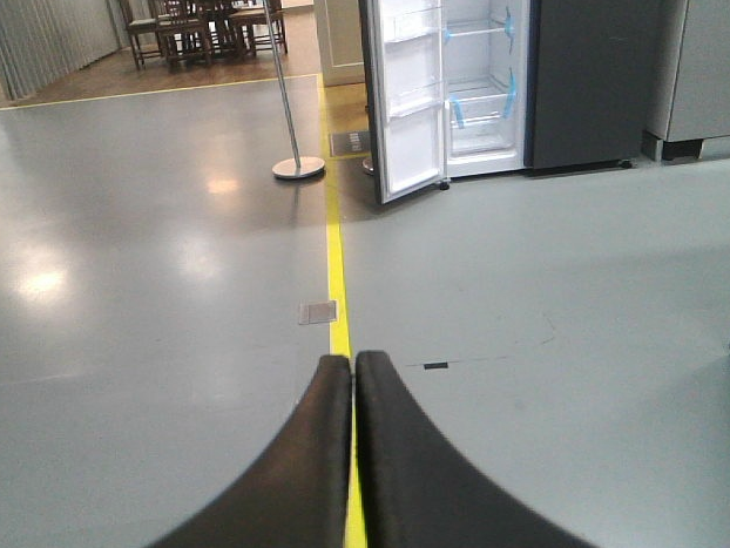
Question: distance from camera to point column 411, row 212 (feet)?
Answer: 7.6 ft

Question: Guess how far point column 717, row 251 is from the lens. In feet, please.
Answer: 6.0 ft

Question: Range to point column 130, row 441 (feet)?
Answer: 4.5 ft

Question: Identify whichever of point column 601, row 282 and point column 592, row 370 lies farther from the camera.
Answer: Point column 601, row 282

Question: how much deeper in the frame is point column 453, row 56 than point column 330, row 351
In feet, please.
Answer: 3.7 ft

